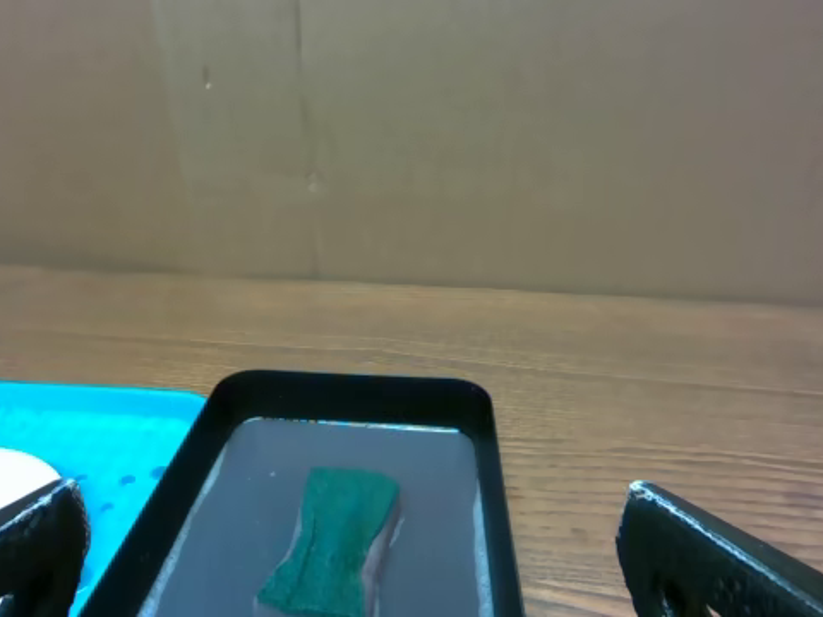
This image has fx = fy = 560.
planar end effector move to the green sponge at [323, 583]: Left: 1.3 cm; down: 15.8 cm
gripper advance to level with the green sponge at [323, 583]: 11.3 cm
